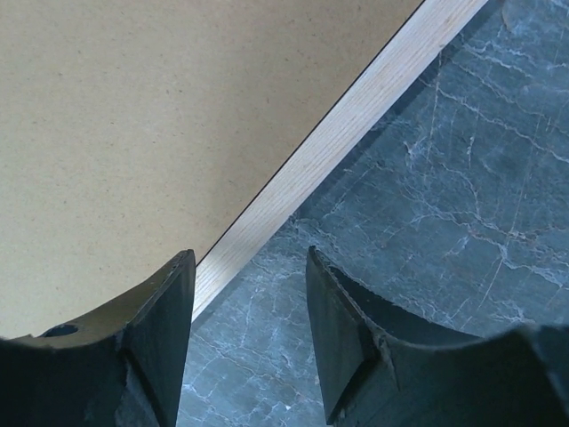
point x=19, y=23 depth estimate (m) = 0.157
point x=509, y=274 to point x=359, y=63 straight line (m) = 0.110
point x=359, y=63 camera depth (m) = 0.148
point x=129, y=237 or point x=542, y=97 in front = point x=542, y=97
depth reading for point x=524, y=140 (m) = 0.157
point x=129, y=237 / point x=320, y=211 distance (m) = 0.091
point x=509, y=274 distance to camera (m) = 0.172
